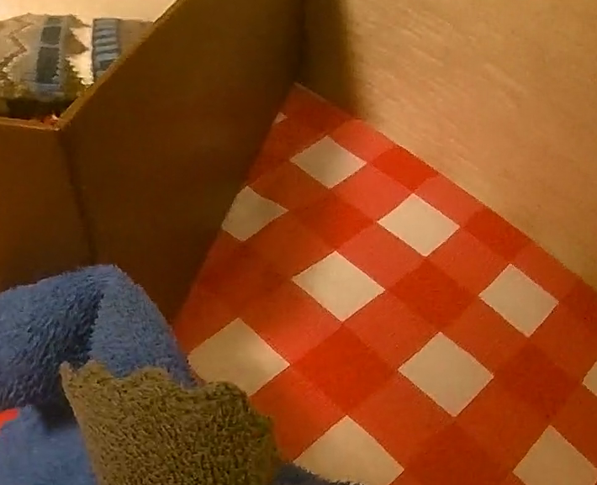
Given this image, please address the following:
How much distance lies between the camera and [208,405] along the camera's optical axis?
0.091 meters

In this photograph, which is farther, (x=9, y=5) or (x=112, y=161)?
(x=9, y=5)

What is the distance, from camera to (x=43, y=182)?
12.8cm

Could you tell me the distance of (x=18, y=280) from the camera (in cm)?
15.9

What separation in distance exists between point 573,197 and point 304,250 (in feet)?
0.397

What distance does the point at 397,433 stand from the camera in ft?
0.669

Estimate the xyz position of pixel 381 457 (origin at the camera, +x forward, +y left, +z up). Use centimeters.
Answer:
(19.7, -2.9, -6.9)

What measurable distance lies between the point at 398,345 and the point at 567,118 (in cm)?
12.2

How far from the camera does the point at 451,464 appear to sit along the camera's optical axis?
0.197m

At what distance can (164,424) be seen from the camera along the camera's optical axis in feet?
0.291

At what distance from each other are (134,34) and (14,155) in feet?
0.694

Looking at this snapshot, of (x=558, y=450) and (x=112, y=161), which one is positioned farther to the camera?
(x=558, y=450)

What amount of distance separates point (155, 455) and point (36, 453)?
75 millimetres

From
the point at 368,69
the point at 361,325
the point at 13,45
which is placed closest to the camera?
the point at 361,325

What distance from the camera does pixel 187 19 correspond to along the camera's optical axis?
0.167 m

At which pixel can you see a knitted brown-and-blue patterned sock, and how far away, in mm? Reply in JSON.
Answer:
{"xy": [29, 65], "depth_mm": 267}

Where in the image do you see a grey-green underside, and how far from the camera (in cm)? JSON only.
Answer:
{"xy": [172, 461], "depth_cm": 8.6}

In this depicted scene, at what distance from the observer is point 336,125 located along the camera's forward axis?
326 mm

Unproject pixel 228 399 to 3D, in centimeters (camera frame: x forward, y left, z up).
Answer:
(9.2, 1.0, -2.3)
